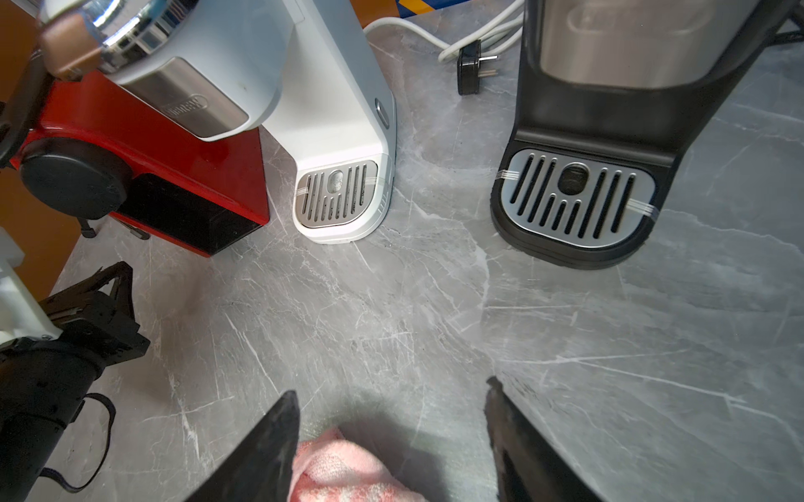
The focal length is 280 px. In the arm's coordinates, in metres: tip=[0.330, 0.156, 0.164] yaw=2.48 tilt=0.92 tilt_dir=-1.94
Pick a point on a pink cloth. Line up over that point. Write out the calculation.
Pink cloth: pixel (339, 473)
Spot straight below the gripper: (461, 387)
Gap right in the image ≈ -0.086 m
Gap up in the image ≈ -0.053 m
Image right, in the arm's axes = (cos(yaw), sin(yaw)) = (cos(2.48), sin(2.48)) = (-0.789, 0.614)
Image up, in the arm's axes = (-sin(yaw), cos(yaw)) = (-0.614, -0.789)
Move = gap right × image right + gap up × image up = -0.086 × (-0.789, 0.614) + (-0.053) × (-0.614, -0.789) = (0.100, -0.011) m
New position = tip + move = (0.330, 0.156) + (0.100, -0.011) = (0.430, 0.145) m
Distance to move = √(0.100² + (-0.011)²) = 0.101 m
Already lined up (within 0.02 m)? 0.101 ≥ 0.02, so no
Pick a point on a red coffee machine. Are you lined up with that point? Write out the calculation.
Red coffee machine: pixel (101, 157)
Spot straight below the gripper: (461, 387)
Gap right in the image ≈ -0.248 m
Gap up in the image ≈ 0.156 m
Image right, in the arm's axes = (cos(yaw), sin(yaw)) = (cos(2.48), sin(2.48)) = (-0.789, 0.614)
Image up, in the arm's axes = (-sin(yaw), cos(yaw)) = (-0.614, -0.789)
Move = gap right × image right + gap up × image up = -0.248 × (-0.789, 0.614) + 0.156 × (-0.614, -0.789) = (0.100, -0.275) m
New position = tip + move = (0.330, 0.156) + (0.100, -0.275) = (0.430, -0.119) m
Distance to move = √(0.100² + (-0.275)²) = 0.293 m
Lined up (within 0.02 m)? 0.293 ≥ 0.02, so no
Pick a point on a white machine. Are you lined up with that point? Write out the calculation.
White machine: pixel (233, 65)
Spot straight below the gripper: (461, 387)
Gap right in the image ≈ -0.086 m
Gap up in the image ≈ 0.156 m
Image right, in the arm's axes = (cos(yaw), sin(yaw)) = (cos(2.48), sin(2.48)) = (-0.789, 0.614)
Image up, in the arm's axes = (-sin(yaw), cos(yaw)) = (-0.614, -0.789)
Move = gap right × image right + gap up × image up = -0.086 × (-0.789, 0.614) + 0.156 × (-0.614, -0.789) = (-0.028, -0.176) m
New position = tip + move = (0.330, 0.156) + (-0.028, -0.176) = (0.302, -0.020) m
Distance to move = √((-0.028)² + (-0.176)²) = 0.178 m
Lined up (within 0.02 m)? 0.178 ≥ 0.02, so no
